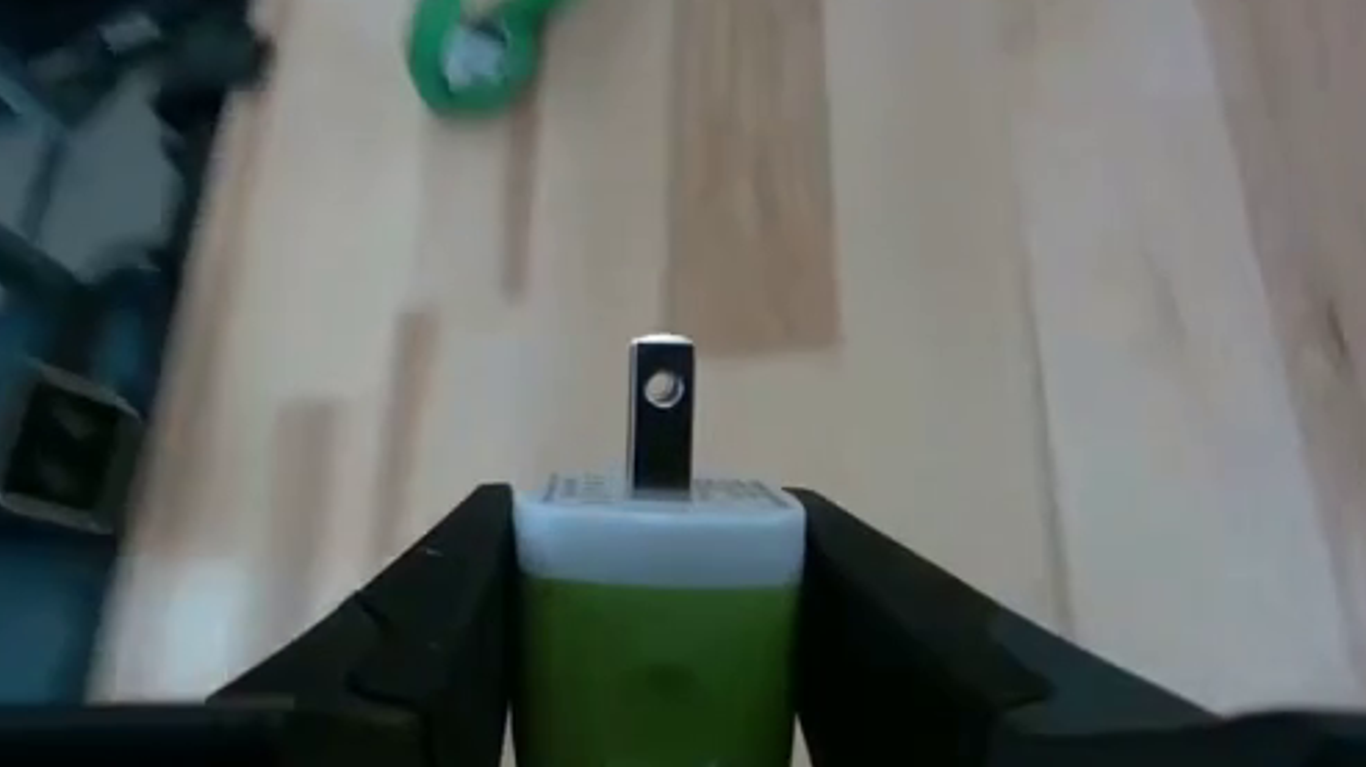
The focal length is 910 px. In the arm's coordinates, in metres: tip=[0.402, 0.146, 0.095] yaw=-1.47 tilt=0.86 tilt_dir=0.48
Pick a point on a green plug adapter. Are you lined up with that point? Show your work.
Green plug adapter: at (649, 677)
Spot straight below the gripper: (643, 524)
Gap right in the picture ≈ 0.005 m
Gap up in the picture ≈ -0.020 m
Picture right, in the arm's axes = (cos(yaw), sin(yaw)) = (cos(-1.47), sin(-1.47)) = (0.101, -0.995)
Picture up, in the arm's axes = (-sin(yaw), cos(yaw)) = (0.995, 0.101)
Move = gap right · picture right + gap up · picture up = 0.005 · (0.101, -0.995) + (-0.020) · (0.995, 0.101) = (-0.019, -0.007) m
Target = tip + move = (0.402, 0.146) + (-0.019, -0.007) = (0.383, 0.139) m
Distance to move = √((-0.019)² + (-0.007)²) = 0.02025 m
Lined up (within 0.02 m)? 0.02025 ≥ 0.02, so no
